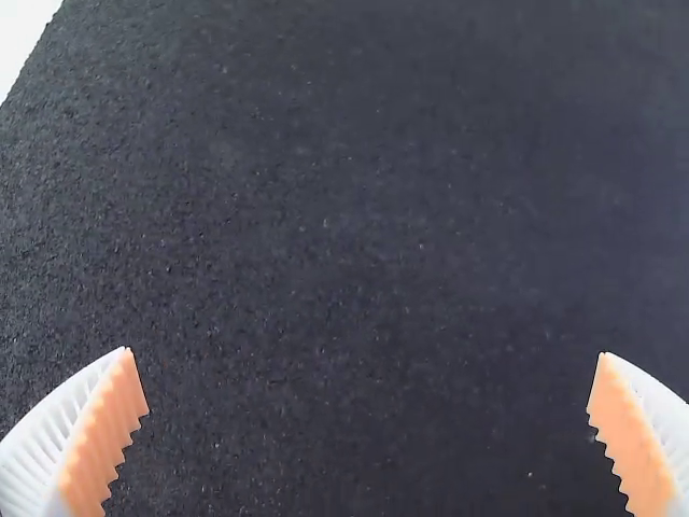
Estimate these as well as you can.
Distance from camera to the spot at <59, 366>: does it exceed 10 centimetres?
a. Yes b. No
a
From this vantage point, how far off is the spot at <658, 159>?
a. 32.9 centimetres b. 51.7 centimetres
a
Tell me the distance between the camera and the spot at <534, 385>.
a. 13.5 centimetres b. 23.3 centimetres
b
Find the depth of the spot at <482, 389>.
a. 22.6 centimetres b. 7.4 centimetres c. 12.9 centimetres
a
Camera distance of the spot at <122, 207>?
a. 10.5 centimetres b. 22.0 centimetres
b
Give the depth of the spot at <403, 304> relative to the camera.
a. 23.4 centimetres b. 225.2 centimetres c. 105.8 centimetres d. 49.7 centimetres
a
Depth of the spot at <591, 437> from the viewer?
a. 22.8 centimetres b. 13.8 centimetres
a
